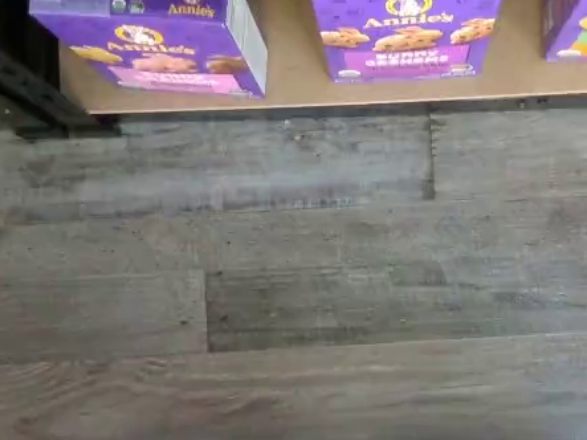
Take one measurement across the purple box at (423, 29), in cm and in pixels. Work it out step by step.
True span ≈ 13.8 cm
Endpoints: (320, 29), (493, 29)
Span in pixels = 493 − 320 = 173 px
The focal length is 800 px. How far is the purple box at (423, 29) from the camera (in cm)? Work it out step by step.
Distance = focal length × true span / span in pixels = 800 × 13.8 / 173 = 63.8 cm
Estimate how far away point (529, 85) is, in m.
0.750
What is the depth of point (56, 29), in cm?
58.9
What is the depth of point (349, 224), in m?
0.818
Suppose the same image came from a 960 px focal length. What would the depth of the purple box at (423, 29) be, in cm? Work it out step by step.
Distance = focal length × true span / span in pixels = 960 × 13.8 / 173 = 76.6 cm
